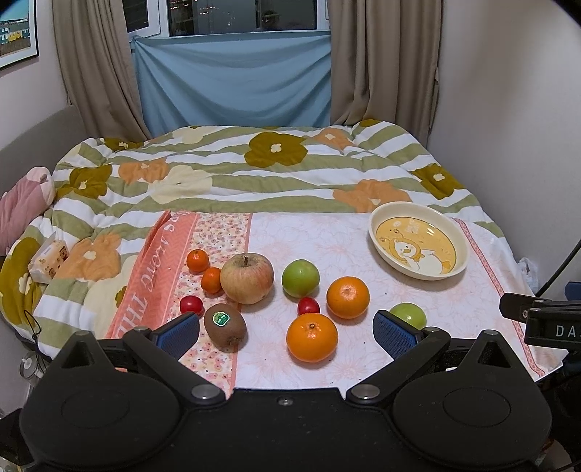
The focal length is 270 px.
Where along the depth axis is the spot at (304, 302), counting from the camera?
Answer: About 14.0 inches from the camera.
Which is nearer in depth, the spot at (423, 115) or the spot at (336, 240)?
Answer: The spot at (336, 240), by the look of it.
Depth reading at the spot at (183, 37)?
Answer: The camera is 42.7 inches from the spot at (183, 37).
